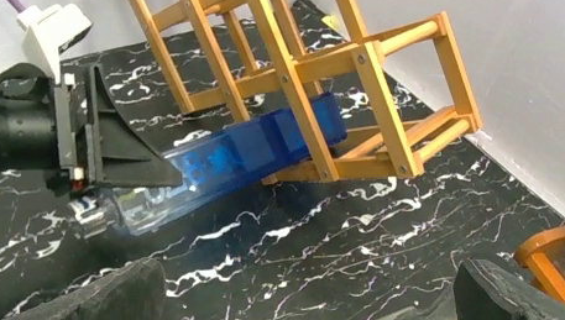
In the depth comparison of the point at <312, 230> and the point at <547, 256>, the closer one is the point at <547, 256>.
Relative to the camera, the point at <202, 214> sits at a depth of 24 in.
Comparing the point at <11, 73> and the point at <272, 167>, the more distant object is the point at <272, 167>.
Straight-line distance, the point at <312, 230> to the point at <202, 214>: 5 in.
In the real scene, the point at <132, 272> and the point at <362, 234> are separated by 20 in, point to point.
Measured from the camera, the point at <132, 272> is 5 in away.
